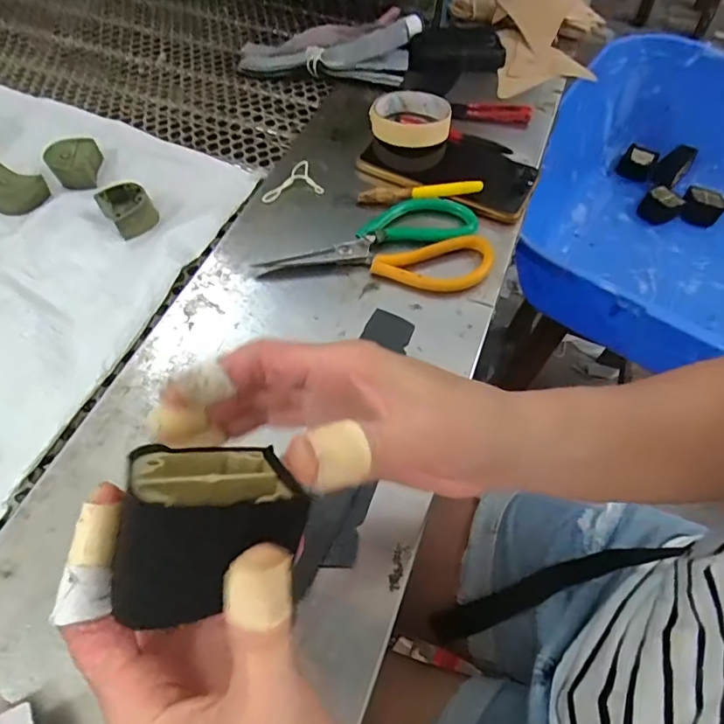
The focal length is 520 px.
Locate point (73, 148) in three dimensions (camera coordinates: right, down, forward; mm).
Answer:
(-270, -200, 486)

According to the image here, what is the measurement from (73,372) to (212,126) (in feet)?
1.035

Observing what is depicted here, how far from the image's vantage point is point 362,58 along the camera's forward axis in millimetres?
592

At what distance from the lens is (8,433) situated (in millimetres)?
357

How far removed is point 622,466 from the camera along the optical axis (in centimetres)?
24.6

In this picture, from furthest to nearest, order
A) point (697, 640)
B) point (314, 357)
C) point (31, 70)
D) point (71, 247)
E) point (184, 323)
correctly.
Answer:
point (31, 70) > point (71, 247) > point (184, 323) > point (697, 640) > point (314, 357)

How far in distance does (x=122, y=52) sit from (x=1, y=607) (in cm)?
62.2

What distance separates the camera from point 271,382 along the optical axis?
0.719 ft

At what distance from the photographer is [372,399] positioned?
0.652 ft

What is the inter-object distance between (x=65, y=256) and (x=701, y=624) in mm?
515

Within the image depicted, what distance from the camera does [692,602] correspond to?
273 millimetres

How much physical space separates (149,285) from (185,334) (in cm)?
6.4

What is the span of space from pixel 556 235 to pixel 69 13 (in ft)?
2.464

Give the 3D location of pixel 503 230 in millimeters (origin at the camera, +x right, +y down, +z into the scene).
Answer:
(125, -117, 461)

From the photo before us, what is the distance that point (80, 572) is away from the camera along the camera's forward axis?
17.5 centimetres

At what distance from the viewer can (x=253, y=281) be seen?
417 millimetres

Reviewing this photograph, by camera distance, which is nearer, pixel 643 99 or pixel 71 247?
pixel 71 247

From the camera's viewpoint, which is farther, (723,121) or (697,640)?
(723,121)

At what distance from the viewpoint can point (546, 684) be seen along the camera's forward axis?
368mm

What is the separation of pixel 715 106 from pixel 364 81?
25.05 inches

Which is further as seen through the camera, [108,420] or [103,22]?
[103,22]

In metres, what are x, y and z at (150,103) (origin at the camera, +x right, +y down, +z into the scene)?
(-0.232, -0.284, 0.570)

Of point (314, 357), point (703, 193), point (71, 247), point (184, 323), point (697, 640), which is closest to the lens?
point (314, 357)
